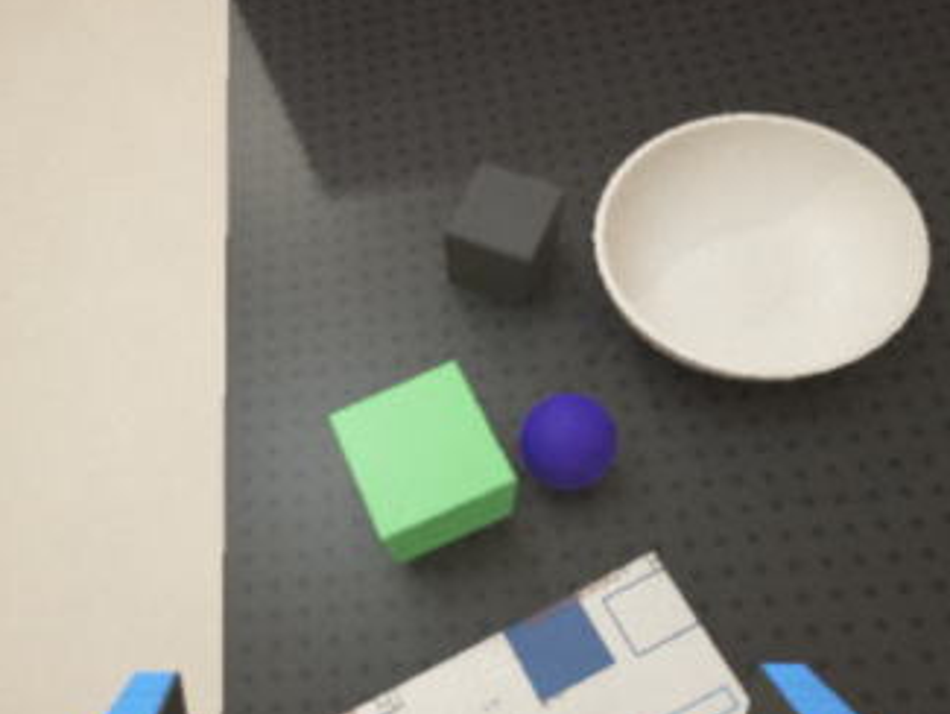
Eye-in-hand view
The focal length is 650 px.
Distance of the bowl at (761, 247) from the gripper fingertips (meters)? Tell me briefly. Answer: Around 0.296 meters, I'd say.
Looking at this frame, how far are the fingertips from the ball (meters)? Tell me briefly. Answer: Looks like 0.169 meters.
I need to know which of the block at (425, 463) and the block at (504, 235) is closer to the gripper fingertips. Tell me briefly. Answer: The answer is the block at (425, 463).
How big a vertical shift, in the gripper's own frame, aims the gripper at the surface at (644, 4) (meters)? Tell me briefly. Answer: That's 0.173 meters up, gripper frame.
remaining TCP advance to the surface at (644, 4) (meters)? Tell me briefly. Answer: About 0.359 meters.
For the next grasp on the surface at (644, 4), shift left or shift right? Tell me briefly. Answer: Looks like right.
